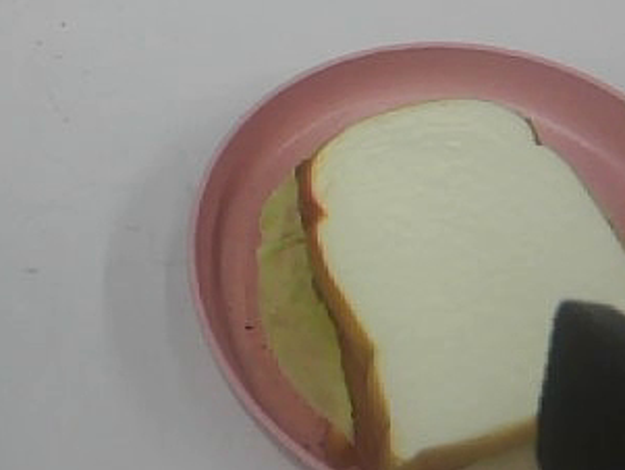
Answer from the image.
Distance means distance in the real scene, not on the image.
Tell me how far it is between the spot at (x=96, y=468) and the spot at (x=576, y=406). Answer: Roughly 28.7 centimeters
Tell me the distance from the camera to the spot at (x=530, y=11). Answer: Roughly 51.5 centimeters
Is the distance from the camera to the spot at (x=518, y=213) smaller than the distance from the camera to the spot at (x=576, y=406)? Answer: No
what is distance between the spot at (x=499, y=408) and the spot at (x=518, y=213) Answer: Roughly 7.5 centimeters
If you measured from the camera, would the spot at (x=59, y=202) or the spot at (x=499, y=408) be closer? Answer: The spot at (x=499, y=408)
